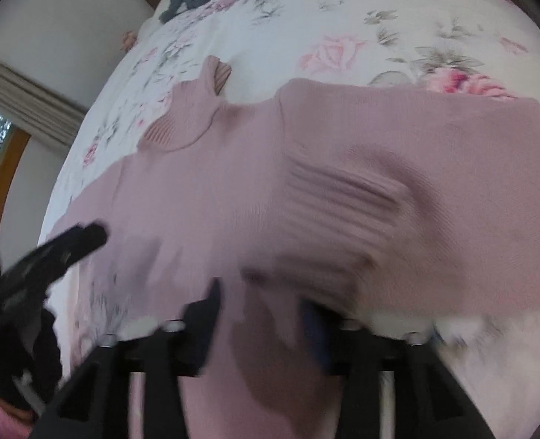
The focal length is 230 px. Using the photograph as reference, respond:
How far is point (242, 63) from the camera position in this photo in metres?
0.275

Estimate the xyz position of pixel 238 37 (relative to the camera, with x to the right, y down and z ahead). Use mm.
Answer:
(-55, -340, 322)

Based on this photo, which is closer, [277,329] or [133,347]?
[133,347]

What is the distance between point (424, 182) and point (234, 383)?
0.185 m

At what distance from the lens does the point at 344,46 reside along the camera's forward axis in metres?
0.185

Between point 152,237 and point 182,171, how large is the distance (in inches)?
3.28

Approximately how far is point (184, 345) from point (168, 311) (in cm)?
13.3

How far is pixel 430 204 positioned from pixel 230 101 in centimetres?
24.2

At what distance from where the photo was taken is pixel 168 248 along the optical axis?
0.211 metres

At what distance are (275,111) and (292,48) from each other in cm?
12.2

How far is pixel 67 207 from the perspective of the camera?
44.6cm

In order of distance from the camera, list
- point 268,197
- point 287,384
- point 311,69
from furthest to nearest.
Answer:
point 311,69 → point 268,197 → point 287,384

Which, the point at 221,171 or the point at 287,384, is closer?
the point at 287,384

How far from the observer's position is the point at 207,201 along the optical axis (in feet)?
0.670

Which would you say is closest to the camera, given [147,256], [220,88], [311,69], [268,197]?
[268,197]

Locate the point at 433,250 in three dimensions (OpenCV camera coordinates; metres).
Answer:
(0.093, 0.017, 0.103)

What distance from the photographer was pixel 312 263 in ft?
0.440

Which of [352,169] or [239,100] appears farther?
[239,100]

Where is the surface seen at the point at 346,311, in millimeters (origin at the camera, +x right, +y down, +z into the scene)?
(44, 52, 117)

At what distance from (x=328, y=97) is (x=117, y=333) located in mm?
342

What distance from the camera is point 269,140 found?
0.615 feet

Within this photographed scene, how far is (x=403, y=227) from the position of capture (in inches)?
4.48

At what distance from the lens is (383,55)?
0.158 meters
